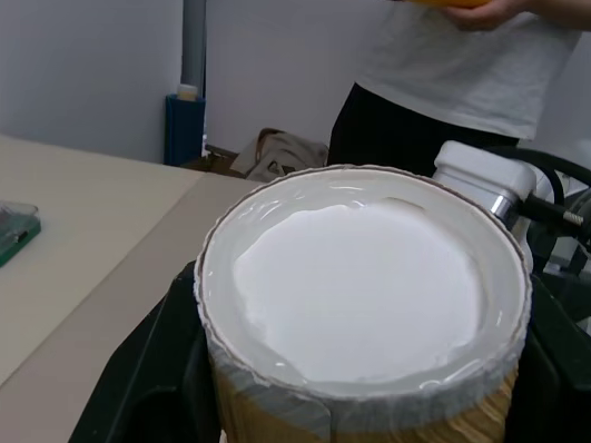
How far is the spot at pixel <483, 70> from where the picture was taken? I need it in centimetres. 85.7
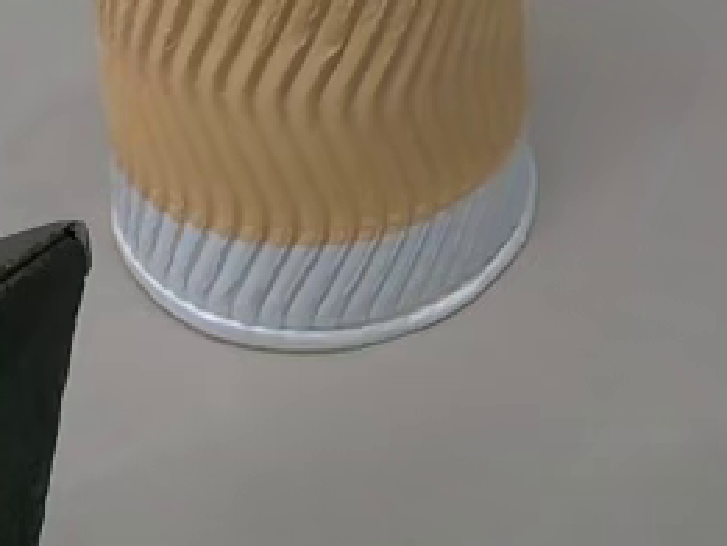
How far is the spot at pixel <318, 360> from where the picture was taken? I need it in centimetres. 16.7
